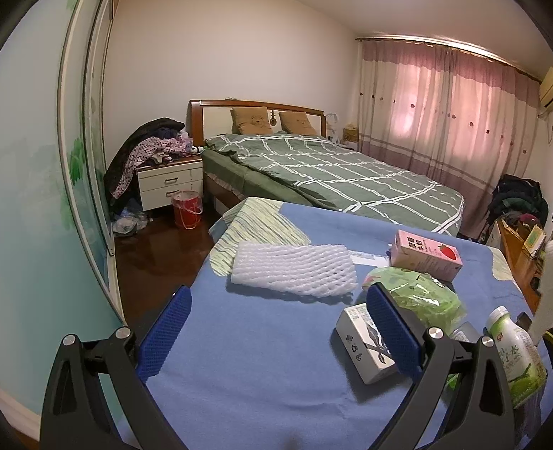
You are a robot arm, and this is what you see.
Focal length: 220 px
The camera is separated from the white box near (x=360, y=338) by 16 cm.
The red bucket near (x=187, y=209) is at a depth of 165 cm.
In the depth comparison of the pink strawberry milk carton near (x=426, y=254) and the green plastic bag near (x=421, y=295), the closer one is the green plastic bag.
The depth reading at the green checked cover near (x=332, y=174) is 144 cm.
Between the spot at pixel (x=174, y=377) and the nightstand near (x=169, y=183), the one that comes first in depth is the spot at pixel (x=174, y=377).
